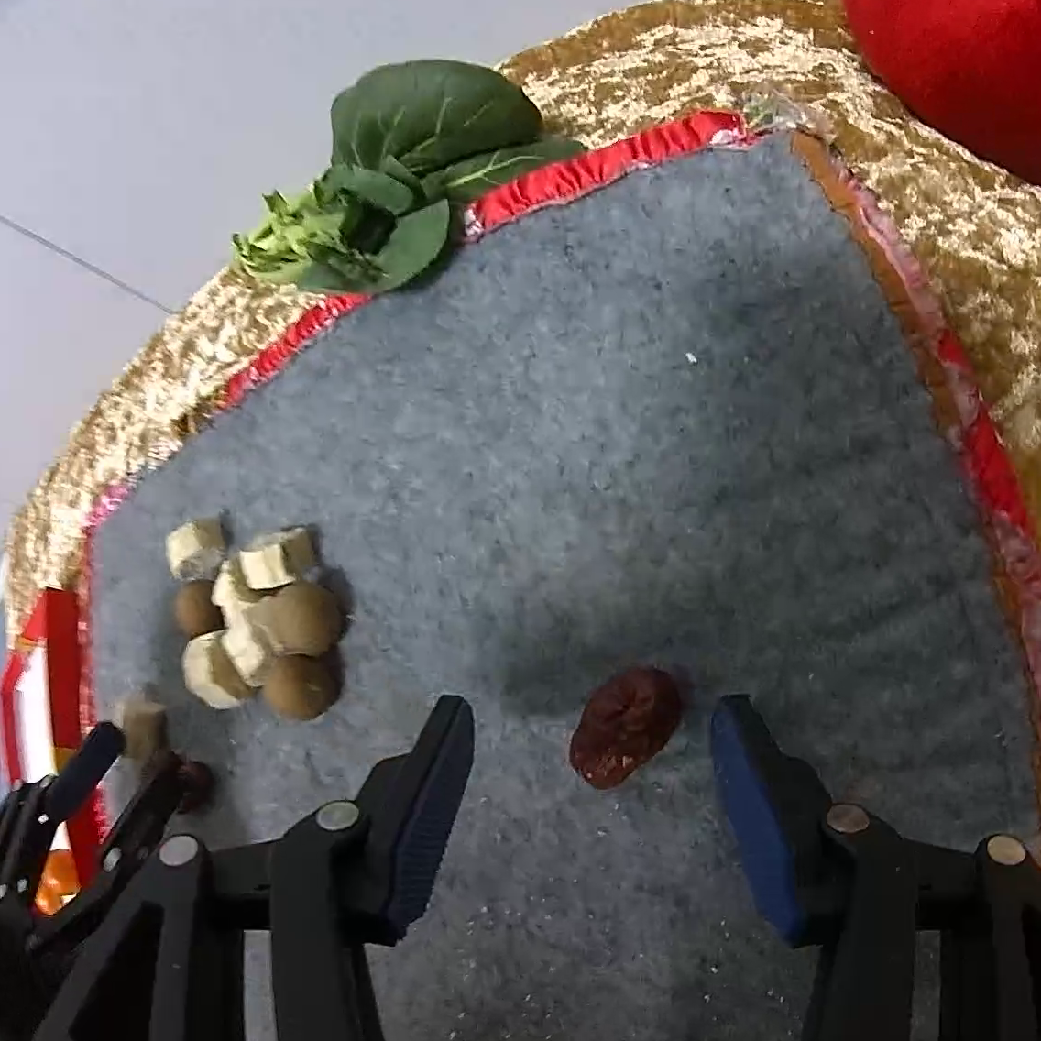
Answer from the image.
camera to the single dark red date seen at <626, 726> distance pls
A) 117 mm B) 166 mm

A

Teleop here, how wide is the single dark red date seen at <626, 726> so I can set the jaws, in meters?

0.020 m

